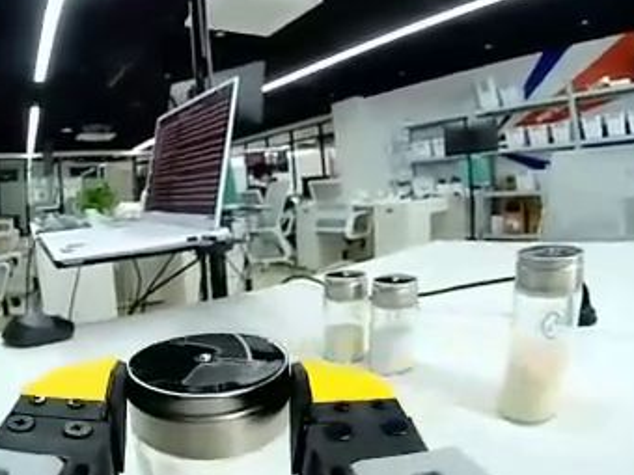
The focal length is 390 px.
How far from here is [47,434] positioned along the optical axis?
0.187ft

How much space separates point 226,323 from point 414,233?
10.064 ft

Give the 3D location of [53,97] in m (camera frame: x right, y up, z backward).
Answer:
(-3.547, 1.894, -4.231)

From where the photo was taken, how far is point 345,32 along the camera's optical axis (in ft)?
13.757

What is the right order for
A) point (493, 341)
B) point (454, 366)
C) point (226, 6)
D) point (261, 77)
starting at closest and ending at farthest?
point (454, 366) < point (493, 341) < point (261, 77) < point (226, 6)

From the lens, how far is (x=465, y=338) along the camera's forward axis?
427mm

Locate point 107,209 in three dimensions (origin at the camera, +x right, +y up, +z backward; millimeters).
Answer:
(-1605, 194, -2716)

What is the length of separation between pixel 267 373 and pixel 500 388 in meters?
0.279

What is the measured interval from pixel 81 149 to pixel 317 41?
343.3 cm

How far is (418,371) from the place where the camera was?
14.20 inches

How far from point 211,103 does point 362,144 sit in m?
5.089

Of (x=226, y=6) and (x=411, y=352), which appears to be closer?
(x=411, y=352)

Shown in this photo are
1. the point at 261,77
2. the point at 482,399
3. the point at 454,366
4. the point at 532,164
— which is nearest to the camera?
the point at 482,399

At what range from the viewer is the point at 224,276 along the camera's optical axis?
2.536 ft

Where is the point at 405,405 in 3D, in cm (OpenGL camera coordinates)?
(8.0, -13.8, -30.2)

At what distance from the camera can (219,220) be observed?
564 mm

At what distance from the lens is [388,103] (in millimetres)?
5436

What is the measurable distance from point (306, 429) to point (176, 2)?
0.652 meters

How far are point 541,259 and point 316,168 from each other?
5.444 meters

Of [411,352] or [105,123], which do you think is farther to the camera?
[105,123]

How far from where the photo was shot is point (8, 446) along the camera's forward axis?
49 millimetres

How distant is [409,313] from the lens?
353 mm

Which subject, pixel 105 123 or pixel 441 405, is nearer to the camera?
pixel 441 405
